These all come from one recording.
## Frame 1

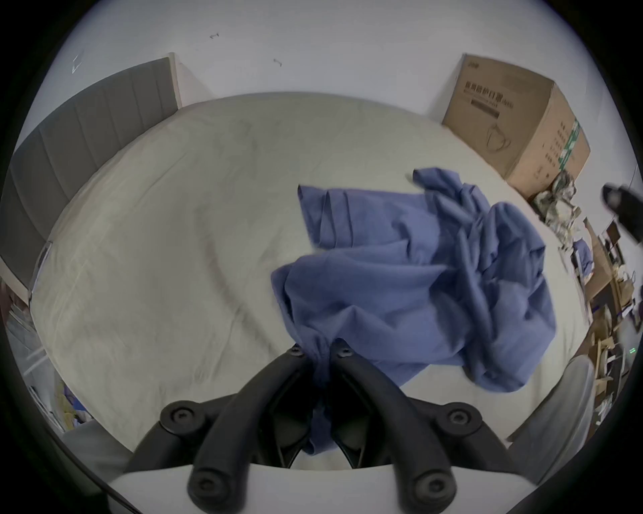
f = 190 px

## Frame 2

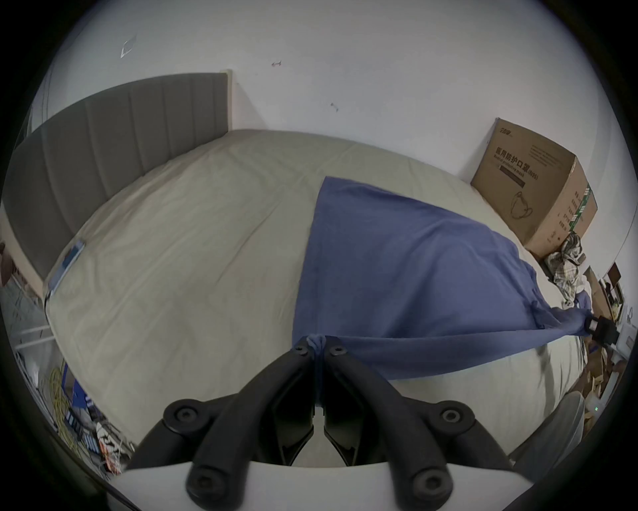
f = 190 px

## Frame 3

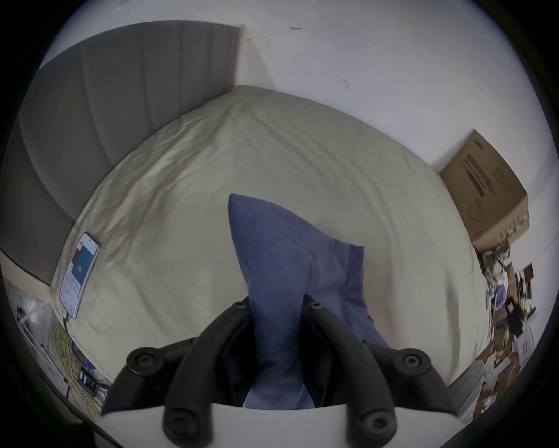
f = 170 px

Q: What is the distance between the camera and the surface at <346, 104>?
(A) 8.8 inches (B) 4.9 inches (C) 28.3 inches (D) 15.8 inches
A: (C) 28.3 inches
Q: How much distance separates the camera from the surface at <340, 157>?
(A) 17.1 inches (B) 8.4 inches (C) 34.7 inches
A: (A) 17.1 inches
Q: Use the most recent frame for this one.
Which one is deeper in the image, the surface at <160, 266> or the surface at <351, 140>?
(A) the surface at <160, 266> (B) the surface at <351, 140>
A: (B) the surface at <351, 140>
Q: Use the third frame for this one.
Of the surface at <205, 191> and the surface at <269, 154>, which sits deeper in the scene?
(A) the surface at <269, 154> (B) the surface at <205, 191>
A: (A) the surface at <269, 154>
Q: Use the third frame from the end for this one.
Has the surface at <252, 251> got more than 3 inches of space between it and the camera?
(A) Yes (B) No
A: (A) Yes
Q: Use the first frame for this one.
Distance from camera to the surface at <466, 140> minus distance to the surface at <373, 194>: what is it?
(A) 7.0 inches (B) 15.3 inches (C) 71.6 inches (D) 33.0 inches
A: (B) 15.3 inches
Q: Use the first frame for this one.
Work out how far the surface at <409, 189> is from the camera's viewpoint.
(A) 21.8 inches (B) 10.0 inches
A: (B) 10.0 inches
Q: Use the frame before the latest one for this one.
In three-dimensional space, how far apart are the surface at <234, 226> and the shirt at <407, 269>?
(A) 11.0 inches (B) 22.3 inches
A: (A) 11.0 inches
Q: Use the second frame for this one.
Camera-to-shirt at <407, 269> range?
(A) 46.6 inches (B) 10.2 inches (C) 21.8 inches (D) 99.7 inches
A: (B) 10.2 inches
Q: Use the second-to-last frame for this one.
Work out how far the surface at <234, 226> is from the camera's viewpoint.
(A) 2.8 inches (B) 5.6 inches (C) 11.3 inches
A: (C) 11.3 inches
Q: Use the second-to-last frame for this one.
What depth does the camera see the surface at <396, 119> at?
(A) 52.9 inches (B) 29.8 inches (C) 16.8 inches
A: (B) 29.8 inches
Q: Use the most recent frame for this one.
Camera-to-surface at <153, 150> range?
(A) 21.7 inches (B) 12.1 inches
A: (B) 12.1 inches
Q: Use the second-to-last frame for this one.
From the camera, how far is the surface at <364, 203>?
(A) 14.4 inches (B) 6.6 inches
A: (A) 14.4 inches
